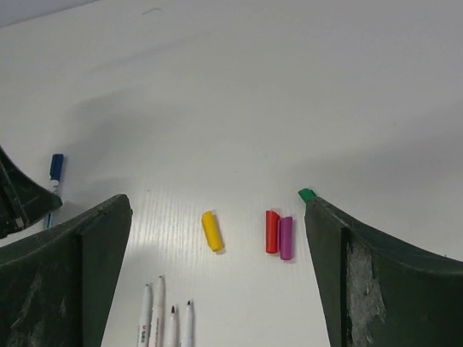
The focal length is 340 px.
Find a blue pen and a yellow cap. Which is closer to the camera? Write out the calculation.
Blue pen: pixel (56, 165), depth: about 44.6 cm
Yellow cap: pixel (213, 238), depth: about 34.5 cm
Compare the depths: 34.5 < 44.6
Closer: yellow cap
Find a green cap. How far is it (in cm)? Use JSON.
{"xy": [304, 191], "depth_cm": 33.9}
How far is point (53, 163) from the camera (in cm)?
44.7
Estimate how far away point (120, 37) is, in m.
0.546
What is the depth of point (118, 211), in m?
0.136
